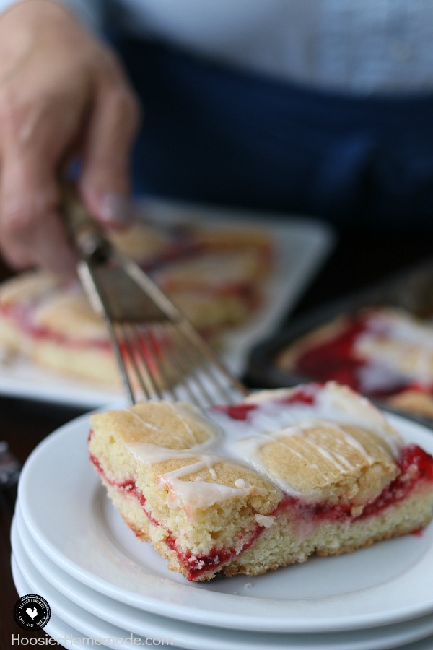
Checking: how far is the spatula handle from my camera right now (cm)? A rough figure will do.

Approximately 64 cm

